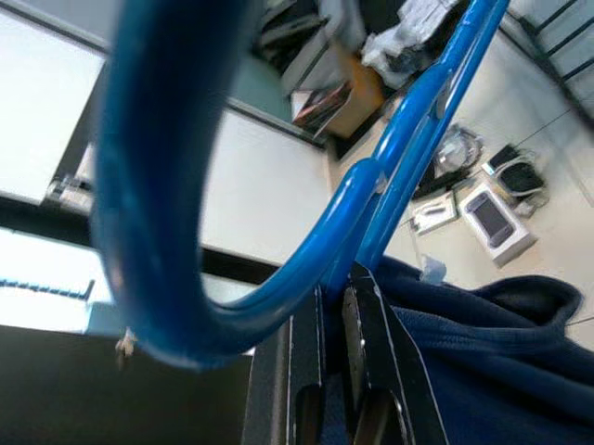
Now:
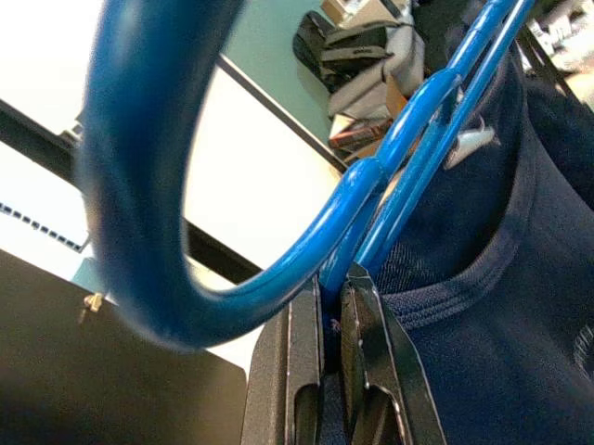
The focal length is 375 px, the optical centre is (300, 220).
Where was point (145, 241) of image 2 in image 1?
on the gripper
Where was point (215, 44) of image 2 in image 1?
on the gripper
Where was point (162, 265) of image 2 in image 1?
on the gripper
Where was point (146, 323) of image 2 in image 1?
on the gripper
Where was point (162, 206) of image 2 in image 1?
on the gripper
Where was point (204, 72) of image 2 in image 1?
on the gripper
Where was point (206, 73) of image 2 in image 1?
on the gripper
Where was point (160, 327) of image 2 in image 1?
on the gripper
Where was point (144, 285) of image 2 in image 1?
on the gripper
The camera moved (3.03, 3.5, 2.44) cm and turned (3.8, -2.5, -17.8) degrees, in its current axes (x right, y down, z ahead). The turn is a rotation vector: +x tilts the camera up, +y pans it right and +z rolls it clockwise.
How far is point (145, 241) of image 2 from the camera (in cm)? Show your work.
Match in image 1: it moves with the camera, so can't triangulate
Depth by eye ≈ 6.5 cm
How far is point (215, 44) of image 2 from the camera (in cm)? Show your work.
Match in image 1: it moves with the camera, so can't triangulate
Depth by eye ≈ 6.4 cm
